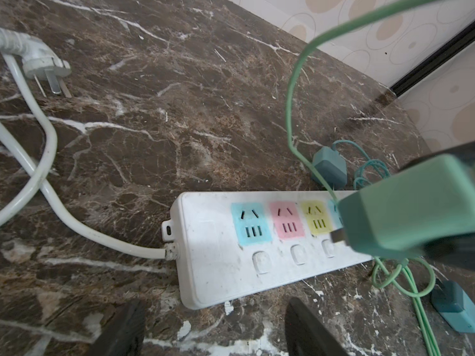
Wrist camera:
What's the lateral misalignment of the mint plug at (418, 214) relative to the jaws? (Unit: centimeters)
Right by 7.8 centimeters
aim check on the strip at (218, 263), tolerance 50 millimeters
Yes
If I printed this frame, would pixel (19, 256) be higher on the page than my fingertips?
Yes
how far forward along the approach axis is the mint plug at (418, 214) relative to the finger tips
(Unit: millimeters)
~6 millimeters
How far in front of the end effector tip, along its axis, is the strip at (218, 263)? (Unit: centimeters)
~5.2 centimeters
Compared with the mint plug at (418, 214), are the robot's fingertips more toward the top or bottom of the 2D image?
Bottom
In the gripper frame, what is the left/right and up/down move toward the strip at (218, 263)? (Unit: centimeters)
Right by 0.3 centimeters, down by 2.6 centimeters
